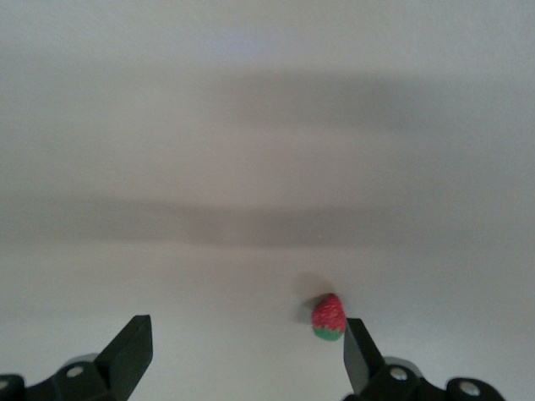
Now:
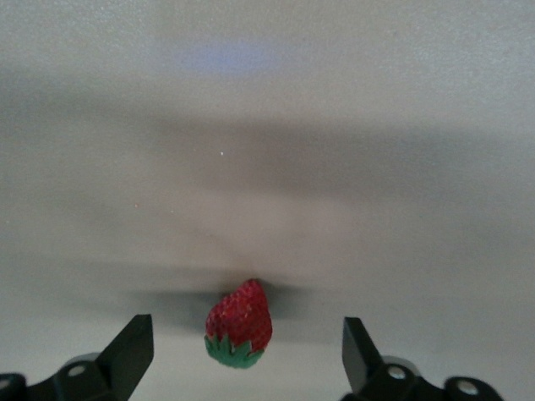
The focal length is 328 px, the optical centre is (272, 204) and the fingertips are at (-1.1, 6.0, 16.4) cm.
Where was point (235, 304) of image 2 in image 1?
[328, 311]
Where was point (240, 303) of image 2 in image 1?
[331, 310]
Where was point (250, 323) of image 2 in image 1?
[338, 320]
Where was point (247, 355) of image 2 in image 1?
[337, 334]
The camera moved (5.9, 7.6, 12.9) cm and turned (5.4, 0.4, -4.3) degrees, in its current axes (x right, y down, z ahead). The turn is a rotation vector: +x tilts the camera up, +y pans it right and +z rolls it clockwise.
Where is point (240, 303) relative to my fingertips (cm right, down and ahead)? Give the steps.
In image 1: (331, 310)
Lens distortion: small
Without the rotation = (331, 310) rotated by (-5.4, -0.4, 4.3) degrees = (321, 349)
Disparity in x = 321 - 240 = 81 px
Pixels from centre = 321 - 272 = 49 px
Depth = (focal length * move right - pixels from centre * move ahead) / disparity = (328 * 5.9 - 49 * 12.9) / 81 = (1935.2 - 632.1) / 81 = 1303.1 / 81 = 16.1 cm
Right of the camera = (x - centre x) * depth / focal length = (240 - 272) * 16.1 / 328 = -1.6 cm
Down from the camera = (y - centre y) * depth / focal length = (303 - 204) * 16.1 / 328 = 4.9 cm
Offset = (right, down, depth) - fingertips = (-1.6, 4.9, 16.1) - (-1.1, 6.0, 16.4) = (-0.5, -1.1, -0.3) cm
If I closed now, would that point be between the fingertips? maybe
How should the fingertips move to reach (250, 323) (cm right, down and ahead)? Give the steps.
In image 1: (338, 320)
Lens distortion: small
Without the rotation = (338, 320) rotated by (-5.4, -0.4, 4.3) degrees = (328, 361)
Disparity in x = 328 - 250 = 78 px
Pixels from centre = 328 - 272 = 56 px
Depth = (focal length * move right - pixels from centre * move ahead) / disparity = (328 * 5.9 - 56 * 12.9) / 78 = (1935.2 - 722.4) / 78 = 1212.8 / 78 = 15.5 cm
Right of the camera = (x - centre x) * depth / focal length = (250 - 272) * 15.5 / 328 = -1.0 cm
Down from the camera = (y - centre y) * depth / focal length = (323 - 204) * 15.5 / 328 = 5.6 cm
Offset = (right, down, depth) - fingertips = (-1.0, 5.6, 15.5) - (-1.1, 6.0, 16.4) = (0.1, -0.4, -0.9) cm
If I closed now, would that point be between the fingertips? yes
